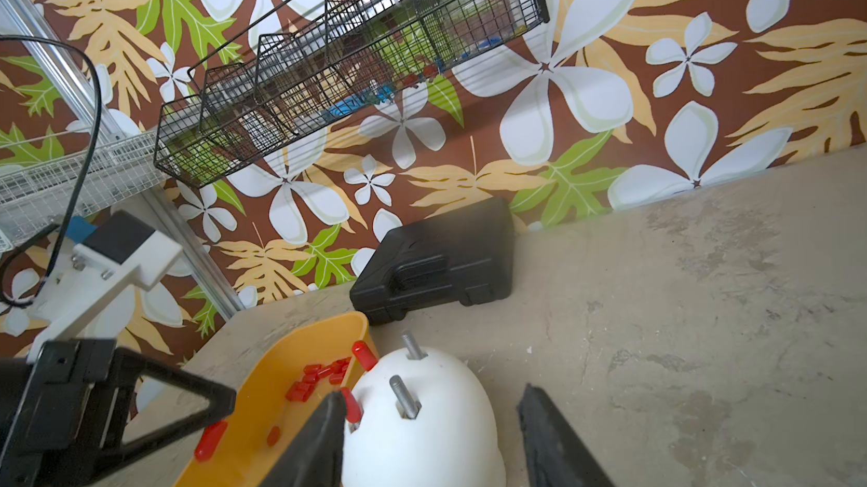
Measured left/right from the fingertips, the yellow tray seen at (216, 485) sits 21.8 centimetres left.
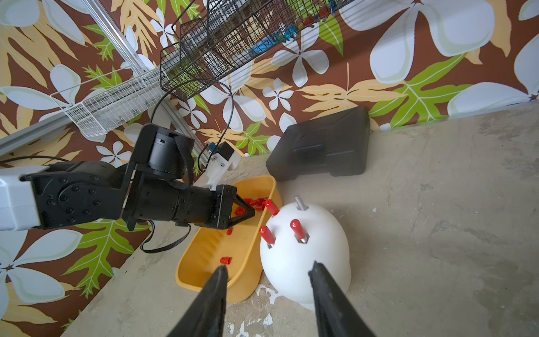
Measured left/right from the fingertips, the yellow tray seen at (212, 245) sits 12.8 centimetres left.
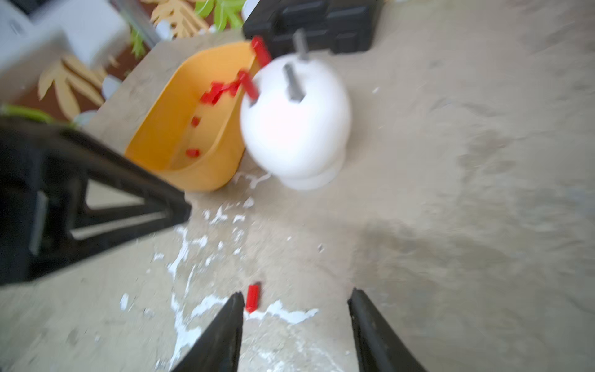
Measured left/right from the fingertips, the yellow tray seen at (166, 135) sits 22.1 centimetres left.
